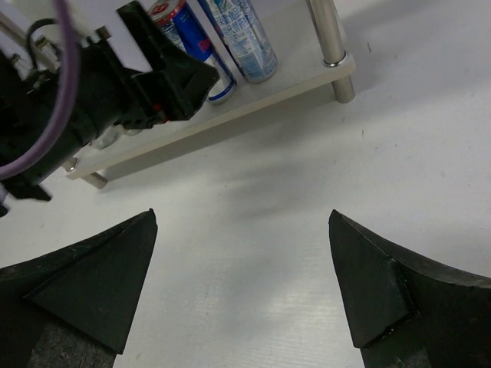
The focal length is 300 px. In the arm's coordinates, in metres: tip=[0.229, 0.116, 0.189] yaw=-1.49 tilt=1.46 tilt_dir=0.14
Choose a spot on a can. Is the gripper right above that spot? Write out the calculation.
Can: pixel (235, 22)
Spot straight below the gripper: (334, 296)
Offset right in the picture ≈ -0.037 m
Offset up in the picture ≈ 0.267 m
Picture right, in the arm's axes = (cos(yaw), sin(yaw)) = (cos(-1.49), sin(-1.49)) = (0.081, -0.997)
Picture up, in the arm's axes = (-sin(yaw), cos(yaw)) = (0.997, 0.081)
Move = offset right × picture right + offset up × picture up = -0.037 × (0.081, -0.997) + 0.267 × (0.997, 0.081) = (0.263, 0.059) m
Target = tip + move = (0.229, 0.116) + (0.263, 0.059) = (0.492, 0.175) m
Length of the move = √(0.263² + 0.059²) = 0.270 m
Lined up (within 0.02 m)? 0.270 ≥ 0.02, so no
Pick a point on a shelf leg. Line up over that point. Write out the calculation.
Shelf leg: pixel (323, 11)
Spot straight below the gripper: (334, 296)
Offset right in the picture ≈ 0.055 m (measured in the arm's xy plane; from this camera angle, the point appears left of the landing spot)
Offset up in the picture ≈ 0.250 m
Picture right, in the arm's axes = (cos(yaw), sin(yaw)) = (cos(-1.49), sin(-1.49)) = (0.081, -0.997)
Picture up, in the arm's axes = (-sin(yaw), cos(yaw)) = (0.997, 0.081)
Move = offset right × picture right + offset up × picture up = 0.055 × (0.081, -0.997) + 0.250 × (0.997, 0.081) = (0.254, -0.035) m
Target = tip + move = (0.229, 0.116) + (0.254, -0.035) = (0.483, 0.081) m
Length of the move = √(0.254² + (-0.035)²) = 0.256 m
Lined up before the move (within 0.02 m)? 0.256 ≥ 0.02, so no
